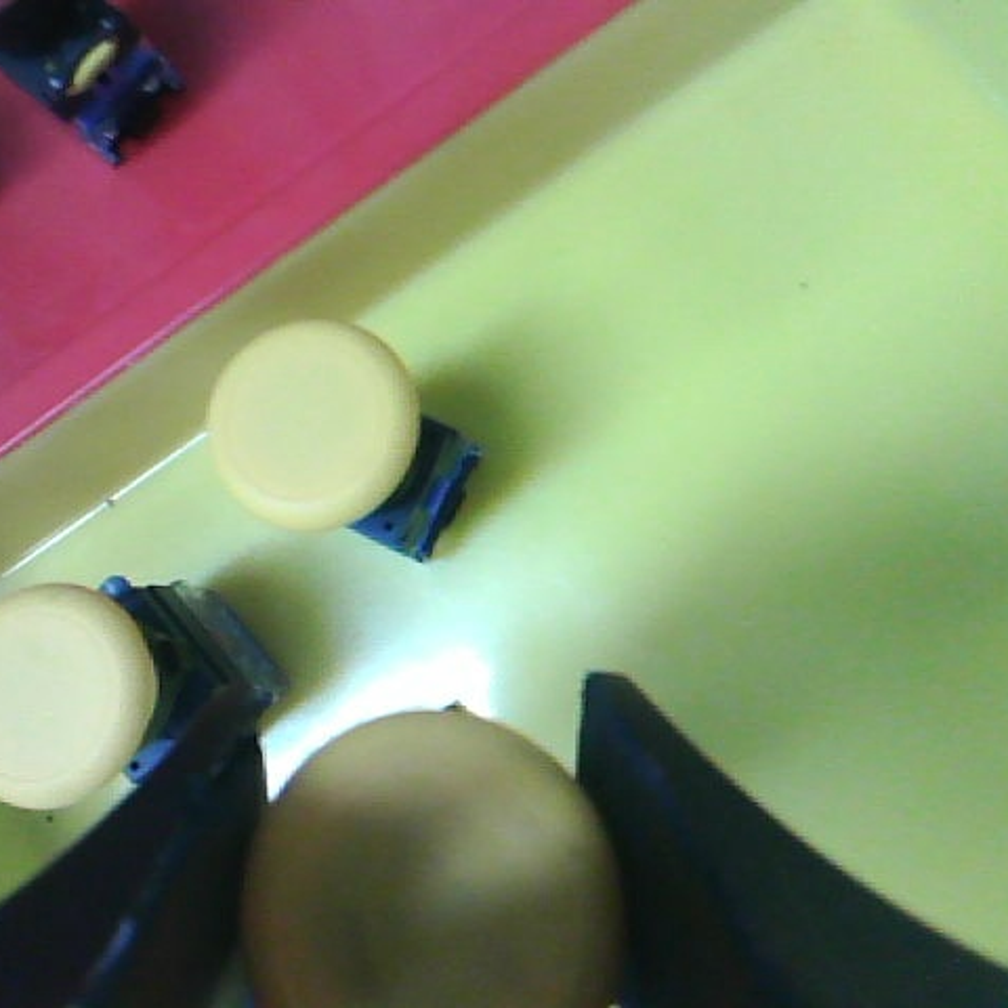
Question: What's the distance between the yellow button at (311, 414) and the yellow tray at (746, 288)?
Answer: roughly 120 mm

